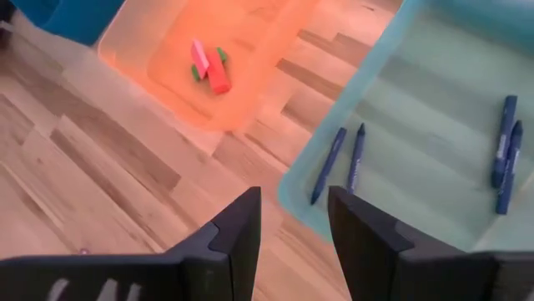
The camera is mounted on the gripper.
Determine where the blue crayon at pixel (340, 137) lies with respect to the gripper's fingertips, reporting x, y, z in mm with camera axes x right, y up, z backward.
(62, 33, -182)

